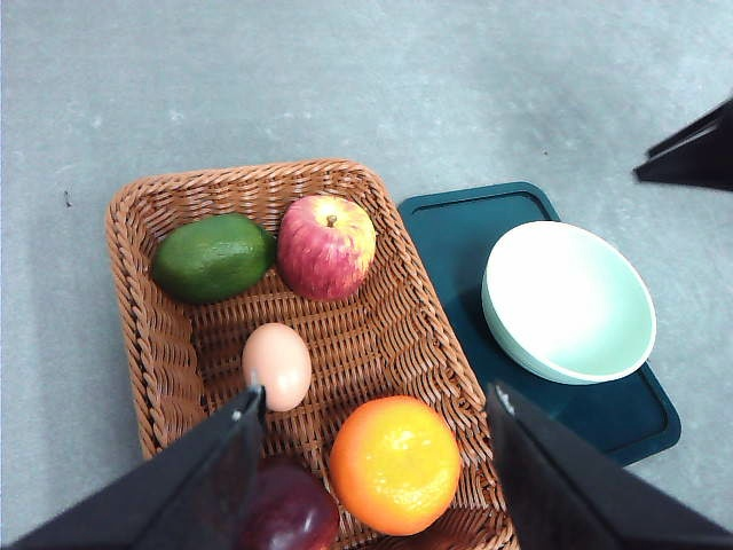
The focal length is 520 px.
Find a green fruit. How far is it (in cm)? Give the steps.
Pixel: (214, 257)
Edges: (154, 278), (274, 240)
Apparent size = √((274 - 154)² + (278 - 240)²) = 126 px
Actual size ≈ 8.3 cm
Distance from the camera = focal length · actual size / apparent size = 520 · 8.3 / 126 = 34.3 cm
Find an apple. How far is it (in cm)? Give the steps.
Pixel: (326, 241)
Edges: (326, 196), (326, 299)
Apparent size = 299 - 196 = 103 px
Actual size ≈ 7.4 cm
Distance from the camera = focal length · actual size / apparent size = 520 · 7.4 / 103 = 37.4 cm
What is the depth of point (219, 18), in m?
0.571
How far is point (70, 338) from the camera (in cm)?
35.7
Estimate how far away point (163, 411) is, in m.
0.289
